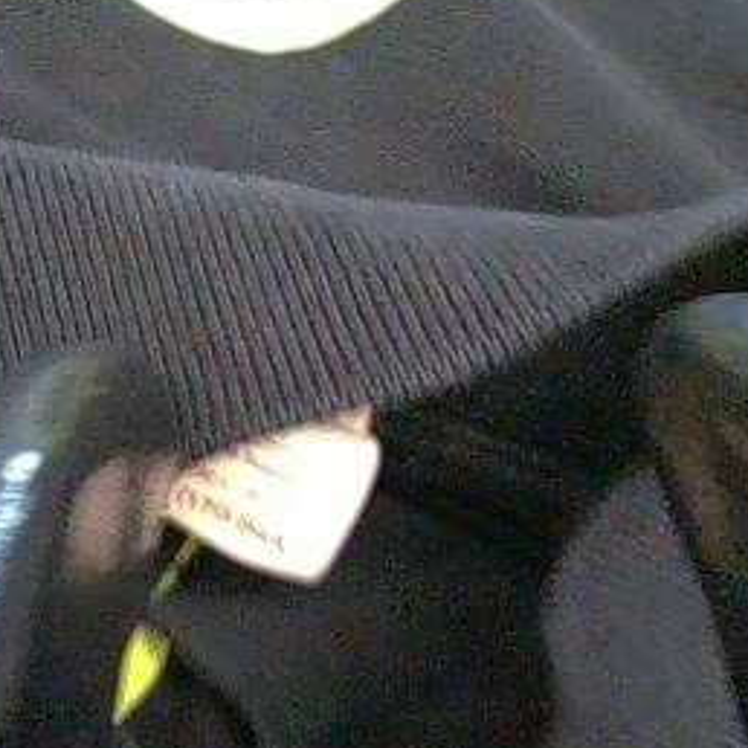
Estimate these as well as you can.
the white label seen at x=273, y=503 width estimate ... 0.5 in
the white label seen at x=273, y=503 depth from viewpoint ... 4.3 in
